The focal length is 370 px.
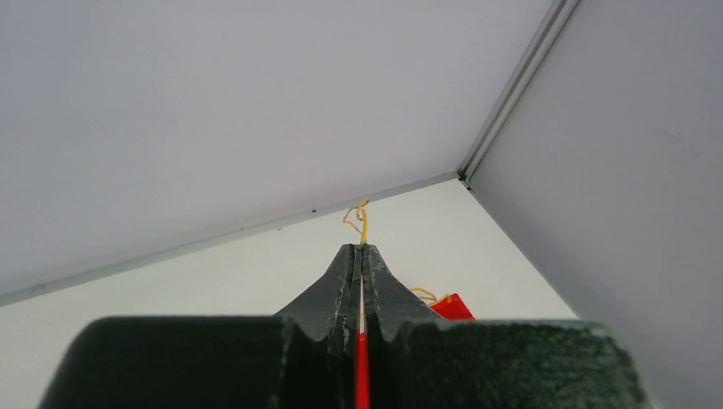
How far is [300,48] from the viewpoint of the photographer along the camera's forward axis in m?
0.422

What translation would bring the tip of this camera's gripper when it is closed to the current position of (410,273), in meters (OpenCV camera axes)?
(0.075, 0.090, 0.469)

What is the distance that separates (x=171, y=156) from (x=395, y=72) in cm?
31.4

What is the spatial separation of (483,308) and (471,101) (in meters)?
0.360

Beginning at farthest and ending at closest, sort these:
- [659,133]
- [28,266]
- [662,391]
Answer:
[662,391], [659,133], [28,266]

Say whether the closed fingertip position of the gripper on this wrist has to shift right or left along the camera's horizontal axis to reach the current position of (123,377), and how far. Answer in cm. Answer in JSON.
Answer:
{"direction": "left", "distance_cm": 1.9}

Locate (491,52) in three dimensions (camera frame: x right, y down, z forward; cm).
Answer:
(20.2, -25.3, 59.3)

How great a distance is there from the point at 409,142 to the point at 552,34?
0.954 ft

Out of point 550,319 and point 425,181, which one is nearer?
point 550,319

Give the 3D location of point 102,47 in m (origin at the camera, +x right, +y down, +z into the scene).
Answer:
(-0.235, -0.144, 0.325)

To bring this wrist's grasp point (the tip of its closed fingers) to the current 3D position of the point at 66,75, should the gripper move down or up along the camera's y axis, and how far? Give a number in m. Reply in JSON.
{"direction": "up", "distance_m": 0.138}

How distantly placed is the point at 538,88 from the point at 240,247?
58.3 cm

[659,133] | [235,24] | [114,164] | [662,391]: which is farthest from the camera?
[662,391]

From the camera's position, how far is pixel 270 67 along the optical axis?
42.1 centimetres

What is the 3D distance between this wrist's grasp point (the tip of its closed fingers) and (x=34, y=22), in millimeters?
341

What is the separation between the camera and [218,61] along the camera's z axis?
1.268 feet

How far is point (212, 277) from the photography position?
0.539 meters

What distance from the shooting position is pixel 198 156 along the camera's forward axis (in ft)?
1.516

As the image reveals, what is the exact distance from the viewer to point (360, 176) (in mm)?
662

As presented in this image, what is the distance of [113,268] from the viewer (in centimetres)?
51.5

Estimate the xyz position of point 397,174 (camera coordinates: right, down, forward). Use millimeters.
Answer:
(61, -67, 715)

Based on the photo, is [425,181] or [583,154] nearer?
[583,154]

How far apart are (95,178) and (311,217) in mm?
320

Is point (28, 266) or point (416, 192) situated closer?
point (28, 266)

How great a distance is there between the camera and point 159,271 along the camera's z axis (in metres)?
0.528

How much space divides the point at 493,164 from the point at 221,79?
22.83 inches

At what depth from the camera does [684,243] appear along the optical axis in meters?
0.516
